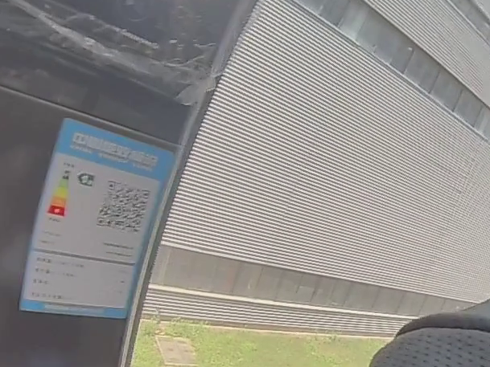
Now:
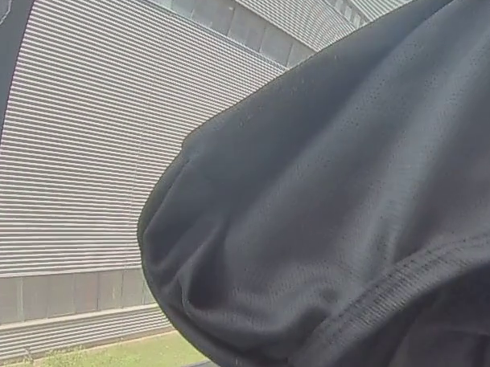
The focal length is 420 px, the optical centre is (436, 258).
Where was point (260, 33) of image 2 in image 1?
[434, 76]
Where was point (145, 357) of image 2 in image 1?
[262, 348]
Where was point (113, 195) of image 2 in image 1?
[270, 197]
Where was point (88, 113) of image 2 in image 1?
[267, 128]
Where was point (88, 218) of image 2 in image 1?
[244, 211]
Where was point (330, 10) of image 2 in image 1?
out of view
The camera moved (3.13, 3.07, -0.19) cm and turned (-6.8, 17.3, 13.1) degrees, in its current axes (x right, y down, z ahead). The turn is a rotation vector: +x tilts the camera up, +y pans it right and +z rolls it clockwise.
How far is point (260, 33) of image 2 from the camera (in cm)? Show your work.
Same point in image 1: (434, 76)
Lens distortion: too large to triangulate
Depth ≈ 86.9 cm
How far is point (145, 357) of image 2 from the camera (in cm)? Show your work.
Same point in image 1: (262, 348)
Lens distortion: too large to triangulate
Depth ≈ 81.1 cm
